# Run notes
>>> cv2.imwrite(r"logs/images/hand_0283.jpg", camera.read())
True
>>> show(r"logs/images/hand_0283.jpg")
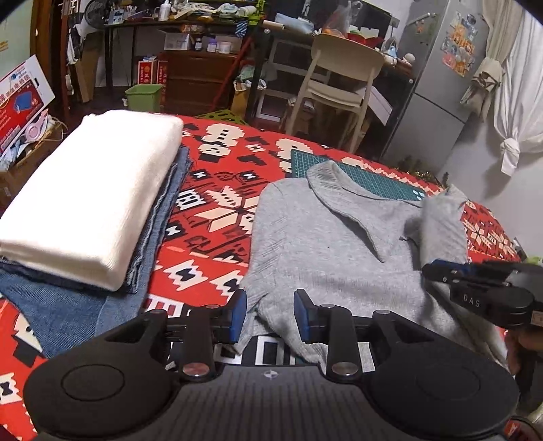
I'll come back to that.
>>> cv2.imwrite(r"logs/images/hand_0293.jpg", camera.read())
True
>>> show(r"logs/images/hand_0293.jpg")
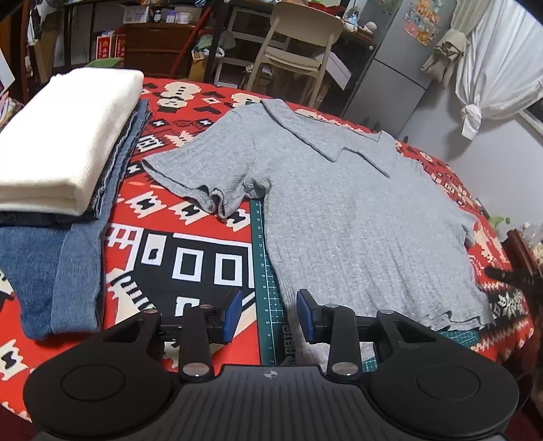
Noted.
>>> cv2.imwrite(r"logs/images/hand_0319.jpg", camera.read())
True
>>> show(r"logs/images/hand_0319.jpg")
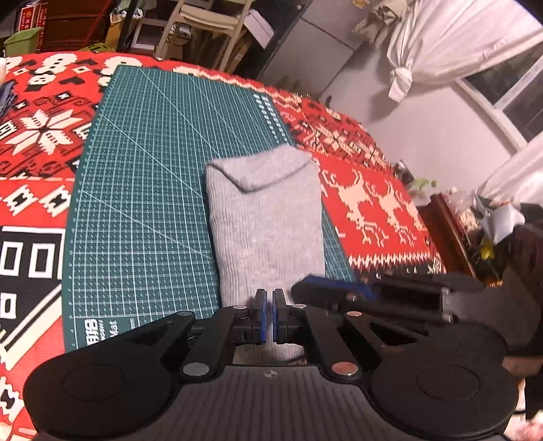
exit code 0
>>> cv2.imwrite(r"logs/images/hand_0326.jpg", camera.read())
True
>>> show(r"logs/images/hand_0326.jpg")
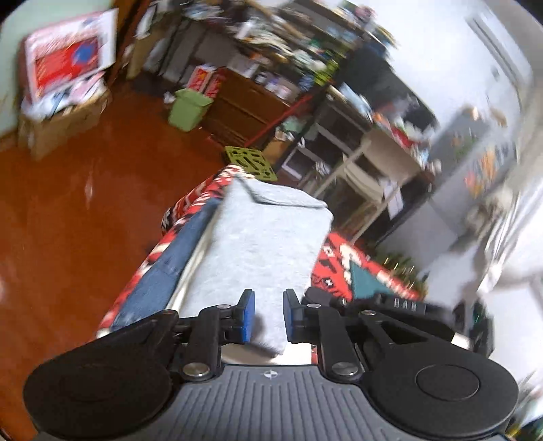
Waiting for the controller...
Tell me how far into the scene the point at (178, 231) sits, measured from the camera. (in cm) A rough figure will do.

The point at (178, 231) lies at roughly 31cm from the camera.

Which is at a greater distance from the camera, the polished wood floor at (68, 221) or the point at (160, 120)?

Given the polished wood floor at (68, 221) and the point at (160, 120), the farther one from the lens is the point at (160, 120).

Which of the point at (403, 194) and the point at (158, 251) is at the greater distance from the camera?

Of the point at (403, 194) and the point at (158, 251), the more remote from the camera is the point at (403, 194).

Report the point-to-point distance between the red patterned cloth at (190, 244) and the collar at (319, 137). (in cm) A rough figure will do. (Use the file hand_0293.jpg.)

The direct distance between the red patterned cloth at (190, 244) and the collar at (319, 137) works out to 28cm.

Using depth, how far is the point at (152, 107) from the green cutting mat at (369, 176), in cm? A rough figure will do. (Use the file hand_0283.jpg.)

Between the point at (152, 107) and the green cutting mat at (369, 176), the distance is 149cm.

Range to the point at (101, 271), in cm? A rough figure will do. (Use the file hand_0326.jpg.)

The camera sees the point at (101, 271) at a depth of 67cm.

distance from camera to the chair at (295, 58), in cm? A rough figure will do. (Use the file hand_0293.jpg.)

The chair at (295, 58) appears at a camera distance of 110cm.

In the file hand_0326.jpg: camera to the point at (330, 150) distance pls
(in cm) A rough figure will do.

The camera sees the point at (330, 150) at a depth of 181cm.

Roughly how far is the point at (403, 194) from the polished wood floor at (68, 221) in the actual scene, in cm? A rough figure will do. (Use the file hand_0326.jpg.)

The distance of the point at (403, 194) from the polished wood floor at (68, 221) is about 198cm.

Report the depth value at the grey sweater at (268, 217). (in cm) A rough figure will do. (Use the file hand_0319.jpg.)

From where the picture was taken, the grey sweater at (268, 217) is about 22cm away.

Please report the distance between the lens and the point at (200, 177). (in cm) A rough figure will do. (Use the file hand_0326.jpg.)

The picture puts the point at (200, 177) at a depth of 128cm.

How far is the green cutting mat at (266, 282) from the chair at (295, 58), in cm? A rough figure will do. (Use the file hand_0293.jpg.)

The distance of the green cutting mat at (266, 282) from the chair at (295, 58) is about 134cm.

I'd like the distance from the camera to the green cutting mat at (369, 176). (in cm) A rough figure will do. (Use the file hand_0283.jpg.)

The green cutting mat at (369, 176) sits 43cm from the camera.

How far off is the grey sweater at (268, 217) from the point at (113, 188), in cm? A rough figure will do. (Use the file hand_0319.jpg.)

The grey sweater at (268, 217) lies at a distance from the point at (113, 188) of about 15cm.

